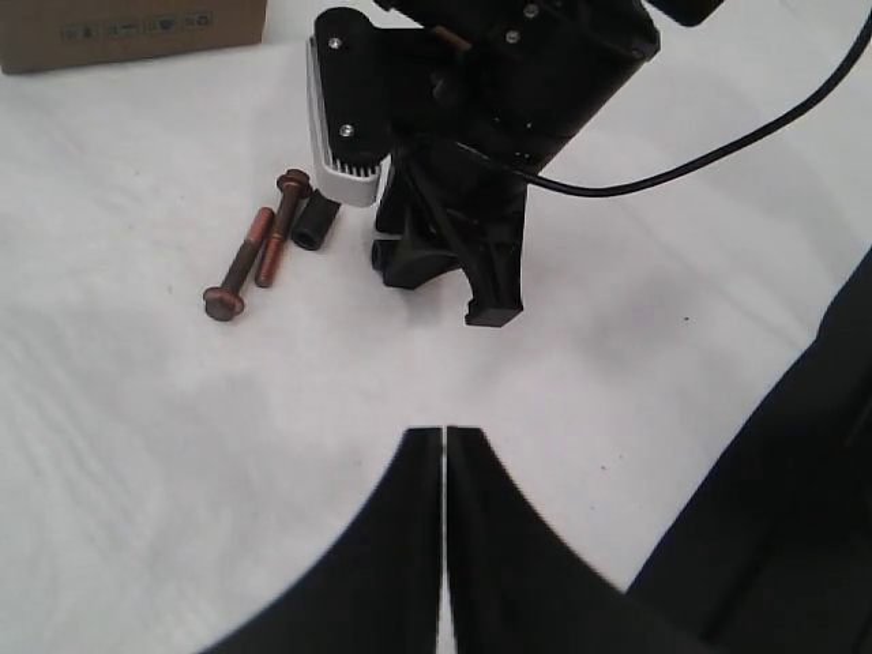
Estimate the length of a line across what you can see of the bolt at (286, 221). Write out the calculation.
Physical size ≈ 6.8 cm
Opposite edges: (272, 284), (298, 170)
Size in the image = √((298 - 272)² + (284 - 170)²) = 117 px
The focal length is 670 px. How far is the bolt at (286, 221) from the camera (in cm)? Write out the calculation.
Distance = focal length × physical size / size in the image = 670 × 6.8 / 117 = 38.9 cm
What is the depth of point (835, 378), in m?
0.459
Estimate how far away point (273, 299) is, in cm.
35.5
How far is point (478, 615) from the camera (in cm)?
6.6
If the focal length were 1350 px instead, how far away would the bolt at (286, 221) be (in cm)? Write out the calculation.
Distance = focal length × physical size / size in the image = 1350 × 6.8 / 117 = 78.5 cm
